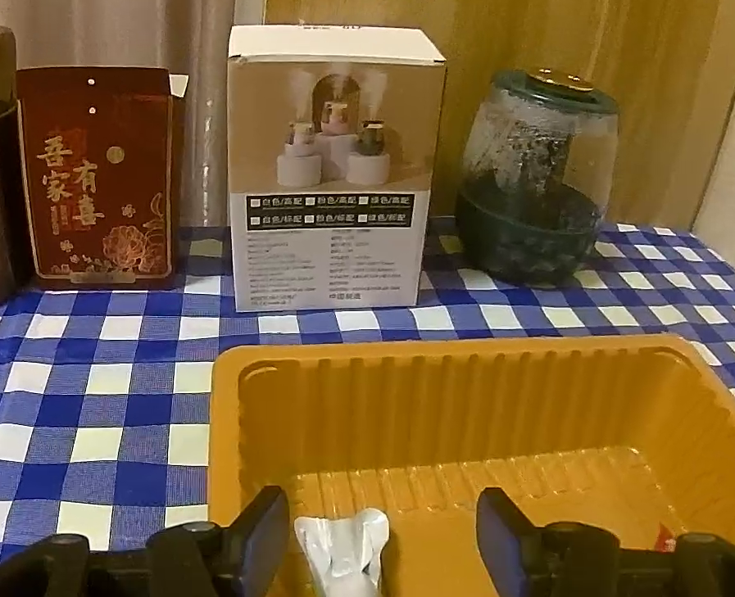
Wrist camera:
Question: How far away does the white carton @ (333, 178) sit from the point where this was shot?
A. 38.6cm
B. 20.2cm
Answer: A. 38.6cm

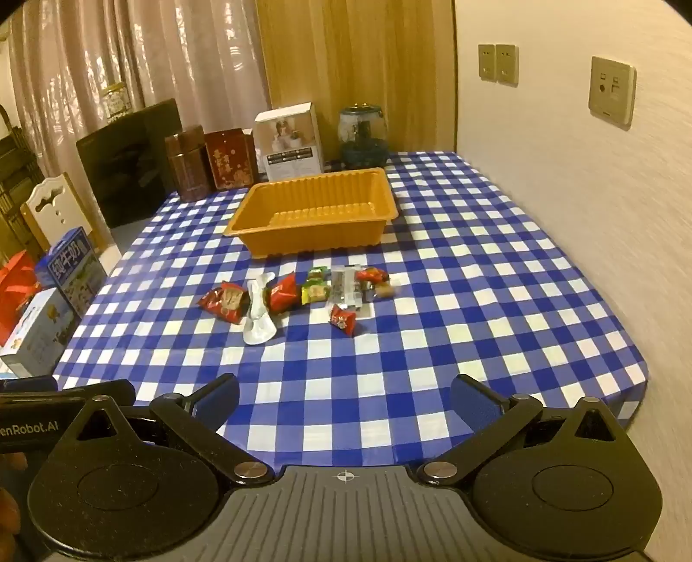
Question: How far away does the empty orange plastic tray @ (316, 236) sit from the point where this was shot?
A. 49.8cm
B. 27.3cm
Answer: A. 49.8cm

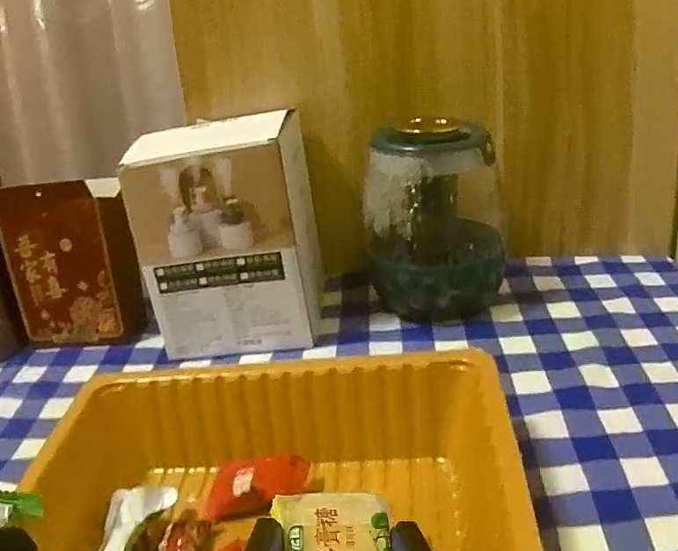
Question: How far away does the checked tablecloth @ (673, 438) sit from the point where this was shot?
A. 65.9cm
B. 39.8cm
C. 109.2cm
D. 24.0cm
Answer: B. 39.8cm

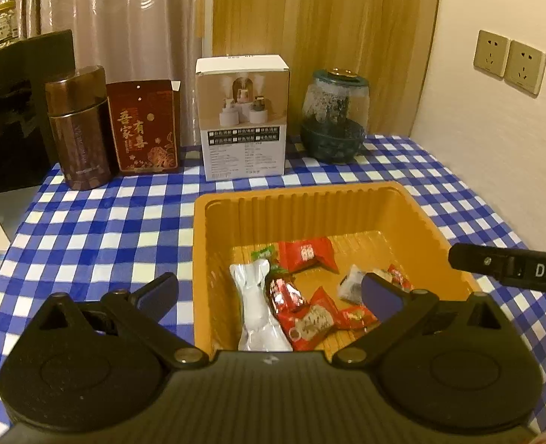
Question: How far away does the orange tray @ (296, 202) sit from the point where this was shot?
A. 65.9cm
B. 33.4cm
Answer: B. 33.4cm

